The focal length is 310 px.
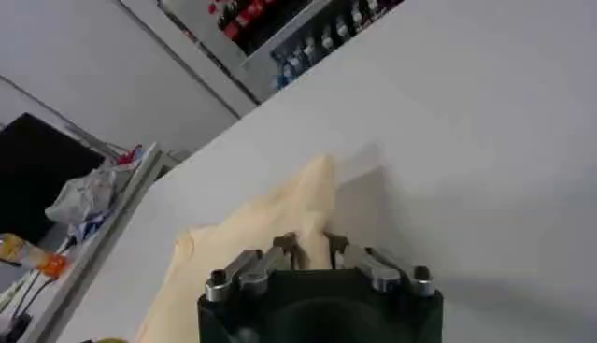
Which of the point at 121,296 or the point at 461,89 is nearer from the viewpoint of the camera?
the point at 461,89

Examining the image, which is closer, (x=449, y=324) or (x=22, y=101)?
(x=449, y=324)

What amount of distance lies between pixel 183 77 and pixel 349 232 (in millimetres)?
2172

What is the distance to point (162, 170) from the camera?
1.245m

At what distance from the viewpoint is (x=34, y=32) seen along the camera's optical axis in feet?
6.841

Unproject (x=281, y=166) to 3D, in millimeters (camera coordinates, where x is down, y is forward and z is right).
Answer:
(-6, 382, -21)

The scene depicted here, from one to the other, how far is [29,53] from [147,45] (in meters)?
0.951

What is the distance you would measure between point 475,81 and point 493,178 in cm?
9.9

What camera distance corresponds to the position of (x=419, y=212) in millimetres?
208

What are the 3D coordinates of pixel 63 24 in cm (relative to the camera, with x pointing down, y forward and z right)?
(-94.2, 201.1, -150.9)

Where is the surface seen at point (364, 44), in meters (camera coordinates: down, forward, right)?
(-0.176, 0.431, 0.092)

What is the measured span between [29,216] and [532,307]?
1468 millimetres

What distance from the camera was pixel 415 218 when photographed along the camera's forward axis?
20.8 centimetres

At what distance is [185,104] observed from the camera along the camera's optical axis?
2292mm

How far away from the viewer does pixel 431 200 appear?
0.681ft

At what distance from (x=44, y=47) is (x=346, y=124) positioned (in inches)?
105.38

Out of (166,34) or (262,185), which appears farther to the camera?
(166,34)

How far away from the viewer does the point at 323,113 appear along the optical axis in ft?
1.275

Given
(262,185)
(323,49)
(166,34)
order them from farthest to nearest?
(166,34)
(323,49)
(262,185)

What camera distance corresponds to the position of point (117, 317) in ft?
1.472

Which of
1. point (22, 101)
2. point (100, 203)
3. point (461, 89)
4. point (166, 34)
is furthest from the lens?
point (22, 101)

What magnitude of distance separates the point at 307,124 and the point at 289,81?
39.92 inches

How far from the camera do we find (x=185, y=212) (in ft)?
1.683
